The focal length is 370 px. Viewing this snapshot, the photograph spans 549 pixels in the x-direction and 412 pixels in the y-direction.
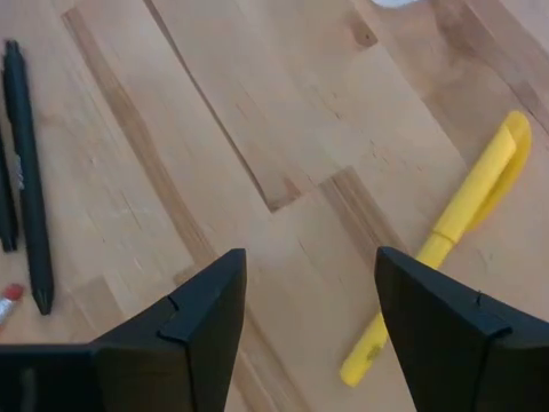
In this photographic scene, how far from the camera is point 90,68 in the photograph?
0.656 ft

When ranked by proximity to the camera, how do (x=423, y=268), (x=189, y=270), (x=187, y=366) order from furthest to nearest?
(x=189, y=270)
(x=423, y=268)
(x=187, y=366)

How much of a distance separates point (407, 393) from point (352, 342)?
0.102ft

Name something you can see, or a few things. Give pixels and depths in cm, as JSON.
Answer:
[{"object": "yellow pencil", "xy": [458, 218], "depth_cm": 15.6}]

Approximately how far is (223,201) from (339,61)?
0.290ft

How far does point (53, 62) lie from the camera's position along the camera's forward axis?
8.02 inches

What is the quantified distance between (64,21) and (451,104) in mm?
207

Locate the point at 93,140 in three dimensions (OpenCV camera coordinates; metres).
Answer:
(-0.094, -0.034, 0.195)

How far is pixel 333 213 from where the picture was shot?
17.3 cm

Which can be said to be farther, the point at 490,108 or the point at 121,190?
the point at 121,190

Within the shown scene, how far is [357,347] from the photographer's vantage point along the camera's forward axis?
0.160 m

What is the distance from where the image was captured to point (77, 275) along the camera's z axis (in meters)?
0.188

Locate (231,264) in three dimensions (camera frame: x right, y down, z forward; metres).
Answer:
(-0.010, 0.014, 0.091)

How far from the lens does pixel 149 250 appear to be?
0.603 ft

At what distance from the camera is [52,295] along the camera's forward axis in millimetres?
187

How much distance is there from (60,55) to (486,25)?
0.219m

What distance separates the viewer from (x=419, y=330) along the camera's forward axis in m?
0.081

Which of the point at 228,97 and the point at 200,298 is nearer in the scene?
the point at 200,298
